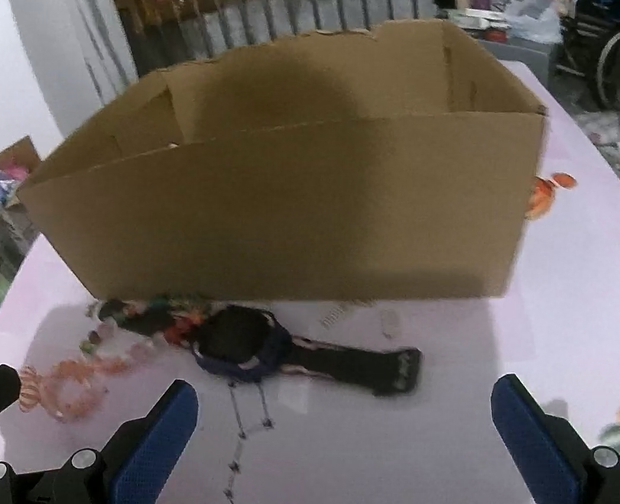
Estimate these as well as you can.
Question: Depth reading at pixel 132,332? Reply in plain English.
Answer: Looks like 22.9 cm.

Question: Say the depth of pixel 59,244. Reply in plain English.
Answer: Roughly 21.4 cm from the viewpoint.

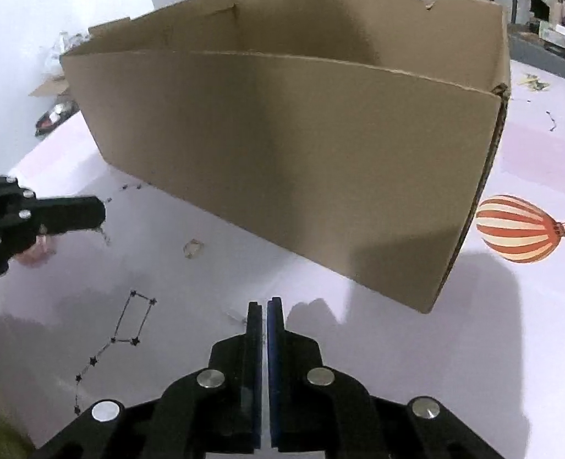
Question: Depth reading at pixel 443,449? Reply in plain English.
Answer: Looks like 5.2 cm.

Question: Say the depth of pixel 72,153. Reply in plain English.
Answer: Roughly 31.7 cm from the viewpoint.

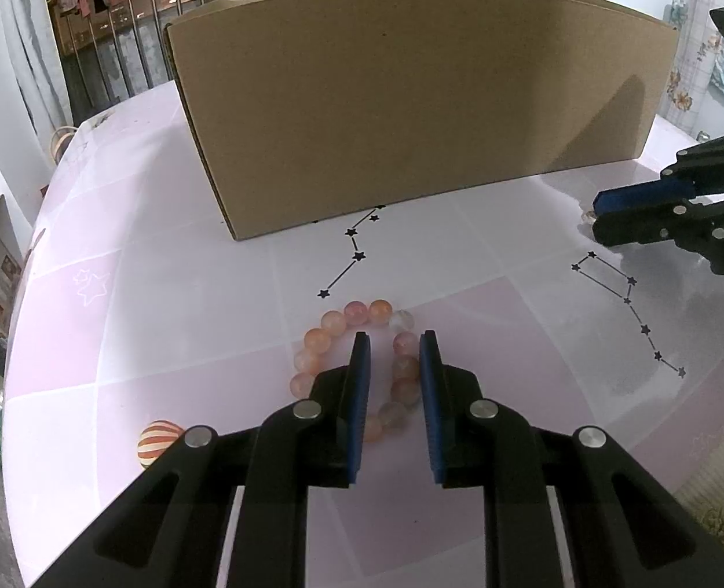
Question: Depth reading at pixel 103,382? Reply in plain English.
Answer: Looks like 13.2 cm.

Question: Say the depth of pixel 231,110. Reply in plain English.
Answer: Roughly 12.2 cm from the viewpoint.

